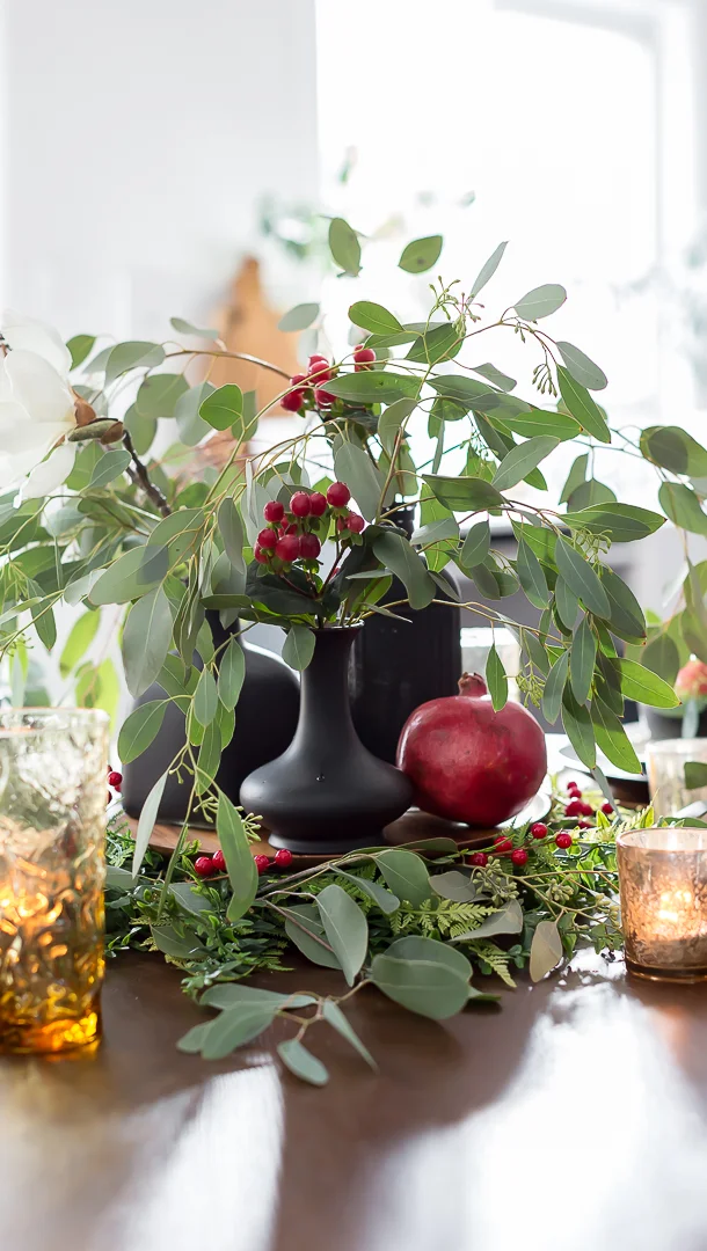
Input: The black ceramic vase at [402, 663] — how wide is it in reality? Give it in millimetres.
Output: 70 millimetres or so.
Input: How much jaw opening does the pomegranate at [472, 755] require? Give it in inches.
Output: I'd estimate 3.3 inches.
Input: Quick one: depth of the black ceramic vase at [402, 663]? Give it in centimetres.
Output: The depth is 110.9 centimetres.
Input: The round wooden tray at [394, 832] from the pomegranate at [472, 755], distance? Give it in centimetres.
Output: It comes to 7.0 centimetres.
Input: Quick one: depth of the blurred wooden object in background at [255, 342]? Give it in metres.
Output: Its depth is about 3.201 metres.
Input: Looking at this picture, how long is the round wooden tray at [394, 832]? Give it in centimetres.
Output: 24.3 centimetres or so.
